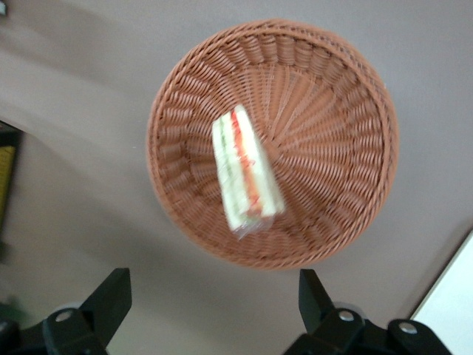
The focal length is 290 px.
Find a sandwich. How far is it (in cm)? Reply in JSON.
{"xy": [244, 174], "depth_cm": 29.9}
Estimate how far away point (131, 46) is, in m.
0.379
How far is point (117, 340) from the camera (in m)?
0.505
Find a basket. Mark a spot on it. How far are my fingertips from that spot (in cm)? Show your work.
Where the fingertips would meet: pixel (217, 273), depth ~ 16.3 cm
Basket: pixel (347, 96), depth ~ 33.6 cm
Forward = object depth - fingertip depth = 33.6 - 16.3 = 17.3 cm
Right of the fingertips ~ 14.0 cm
Down from the fingertips ~ -15.2 cm
Total distance = sqrt(forward**2 + right**2 + down**2) = sqrt(17.3**2 + 14.0**2 + (-15.2)**2) = 27.0 cm
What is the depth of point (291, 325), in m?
0.448
